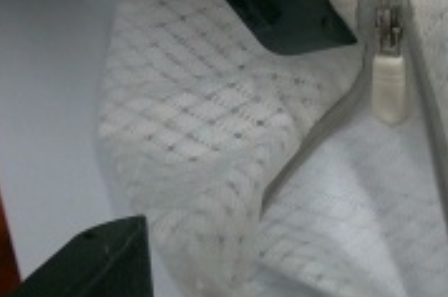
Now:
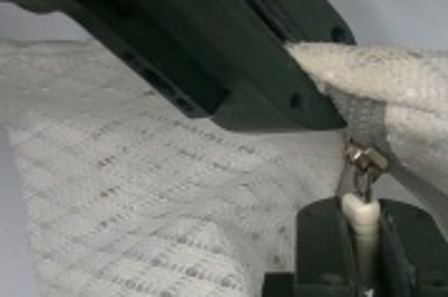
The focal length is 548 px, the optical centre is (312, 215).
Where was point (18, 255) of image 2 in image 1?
[73, 111]
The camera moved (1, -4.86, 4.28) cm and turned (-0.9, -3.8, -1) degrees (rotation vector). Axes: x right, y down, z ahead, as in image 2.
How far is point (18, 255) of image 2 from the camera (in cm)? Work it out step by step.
Same point in image 1: (73, 111)
Lens distortion: small
Corrected for the turn = (73, 111) rotated by (0.9, 3.8, 1) degrees = (116, 101)
Shift in y = 101 − 255 = -154 px
Pixels from centre = 101 − 215 = -114 px
Depth = (focal length × move down − pixels from centre × move ahead) ÷ shift = (548 × (-4.86) − (-114) × 4.28) ÷ (-154) = (-2663.28 − (-487.92)) ÷ (-154) = -2175.36 ÷ (-154) = 14.1 cm
